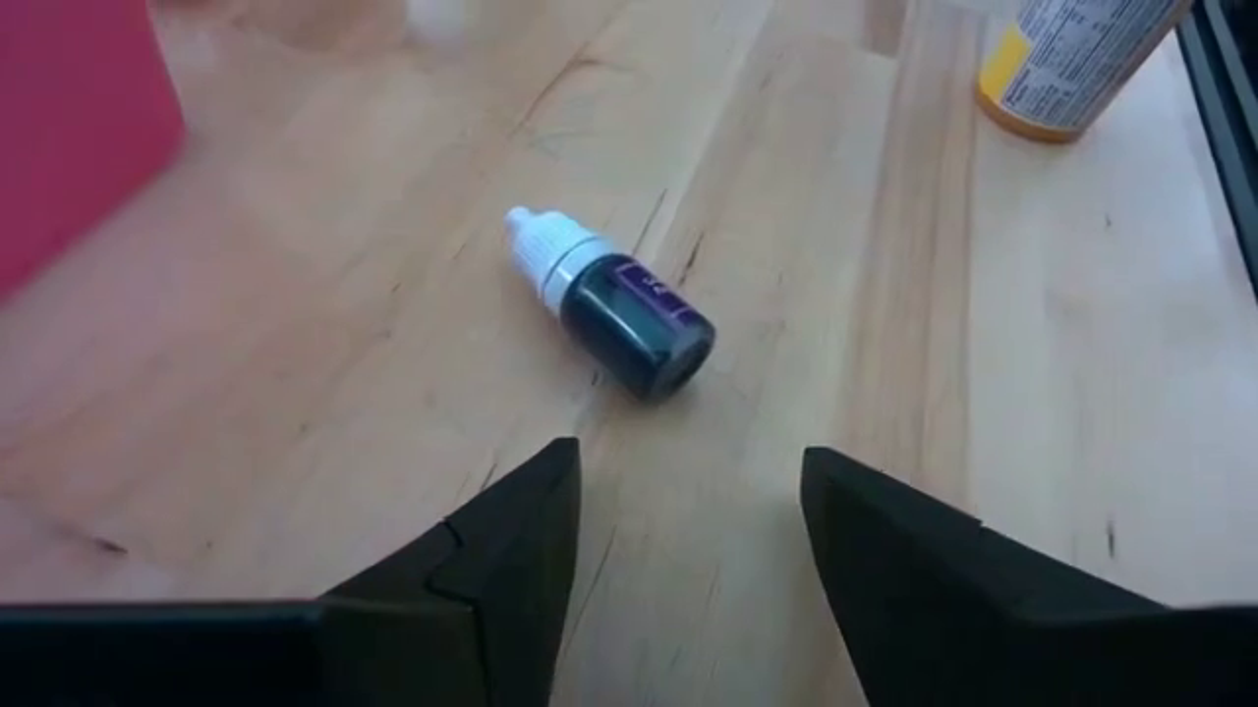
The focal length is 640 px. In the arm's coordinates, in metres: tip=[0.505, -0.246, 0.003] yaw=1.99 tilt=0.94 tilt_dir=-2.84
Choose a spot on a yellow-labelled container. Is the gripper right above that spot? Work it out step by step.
Yellow-labelled container: pixel (1072, 59)
Going straight down, the gripper lands at: (680, 491)
Error right in the picture: about 0.106 m
Error up in the picture: about 0.117 m
Picture right, in the arm's axes = (cos(yaw), sin(yaw)) = (cos(1.99), sin(1.99)) = (-0.407, 0.913)
Picture up, in the arm's axes = (-sin(yaw), cos(yaw)) = (-0.913, -0.407)
Move = error right * picture right + error up * picture up = 0.106 * (-0.407, 0.913) + 0.117 * (-0.913, -0.407) = (-0.150, 0.049) m
Goal = tip + move = (0.505, -0.246) + (-0.150, 0.049) = (0.355, -0.197) m
Length of the move = sqrt((-0.150)^2 + 0.049^2) = 0.158 m
Lined up (within 0.02 m)? 0.158 >= 0.02, so no
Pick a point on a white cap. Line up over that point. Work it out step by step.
White cap: pixel (559, 252)
Going straight down, the gripper lands at: (680, 491)
Error right in the picture: about -0.026 m
Error up in the picture: about 0.040 m
Picture right, in the arm's axes = (cos(yaw), sin(yaw)) = (cos(1.99), sin(1.99)) = (-0.407, 0.913)
Picture up, in the arm's axes = (-sin(yaw), cos(yaw)) = (-0.913, -0.407)
Move = error right * picture right + error up * picture up = -0.026 * (-0.407, 0.913) + 0.040 * (-0.913, -0.407) = (-0.026, -0.040) m
Goal = tip + move = (0.505, -0.246) + (-0.026, -0.040) = (0.479, -0.286) m
Length of the move = sqrt((-0.026)^2 + (-0.040)^2) = 0.048 m
Lined up before the move (within 0.02 m)? 0.048 >= 0.02, so no
